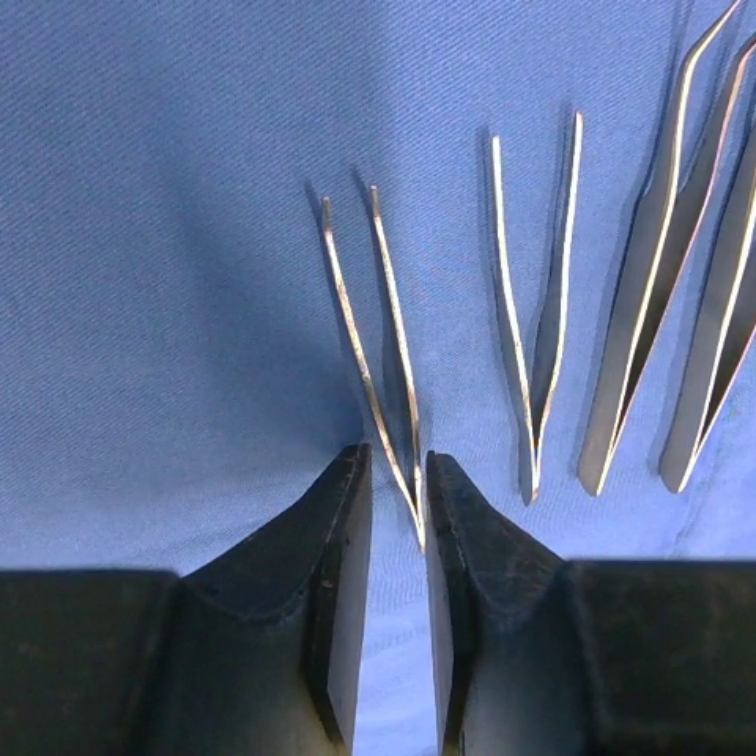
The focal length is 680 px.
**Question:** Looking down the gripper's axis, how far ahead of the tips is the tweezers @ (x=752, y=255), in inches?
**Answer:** 1.4 in

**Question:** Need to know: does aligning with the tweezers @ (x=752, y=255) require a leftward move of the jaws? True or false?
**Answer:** false

